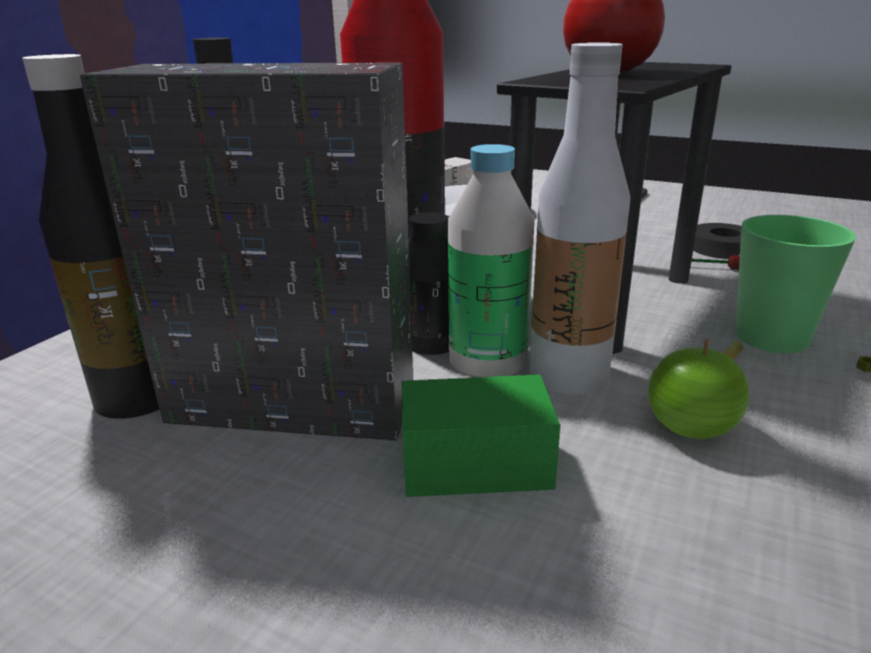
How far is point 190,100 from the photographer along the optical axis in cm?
35.0

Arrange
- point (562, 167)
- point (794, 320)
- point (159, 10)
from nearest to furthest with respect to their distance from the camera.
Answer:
point (562, 167)
point (794, 320)
point (159, 10)

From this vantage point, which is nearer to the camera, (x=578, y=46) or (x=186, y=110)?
(x=186, y=110)

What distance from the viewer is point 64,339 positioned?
22.38 inches

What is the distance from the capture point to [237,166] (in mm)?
362

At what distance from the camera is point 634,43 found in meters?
0.50

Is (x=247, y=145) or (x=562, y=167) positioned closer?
(x=247, y=145)

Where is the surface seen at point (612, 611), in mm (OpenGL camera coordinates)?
(83, -133, -308)

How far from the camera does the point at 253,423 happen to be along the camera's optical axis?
440mm

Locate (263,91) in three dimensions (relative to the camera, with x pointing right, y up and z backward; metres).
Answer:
(-0.089, 0.122, -0.342)

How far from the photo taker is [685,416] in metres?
0.40

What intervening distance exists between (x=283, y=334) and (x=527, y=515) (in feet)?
0.59

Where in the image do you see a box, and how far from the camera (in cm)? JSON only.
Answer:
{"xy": [264, 239], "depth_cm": 37.9}

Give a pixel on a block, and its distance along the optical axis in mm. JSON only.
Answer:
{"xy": [479, 435], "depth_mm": 364}

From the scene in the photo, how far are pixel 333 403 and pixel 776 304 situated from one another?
13.54 inches

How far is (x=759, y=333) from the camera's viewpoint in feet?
1.73

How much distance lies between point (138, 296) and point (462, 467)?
22.5cm

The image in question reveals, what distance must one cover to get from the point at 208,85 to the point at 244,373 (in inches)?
6.87

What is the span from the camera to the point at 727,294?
0.63 metres
